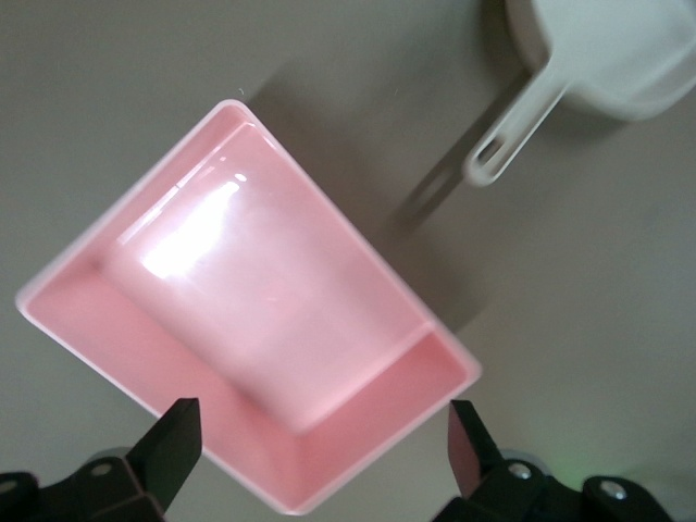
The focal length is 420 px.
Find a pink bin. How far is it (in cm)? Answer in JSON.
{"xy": [223, 287], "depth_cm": 44.2}
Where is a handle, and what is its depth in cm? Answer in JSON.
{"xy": [511, 131], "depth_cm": 36.1}
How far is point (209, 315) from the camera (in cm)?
44.9
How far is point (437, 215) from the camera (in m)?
0.448
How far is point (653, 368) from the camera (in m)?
0.544
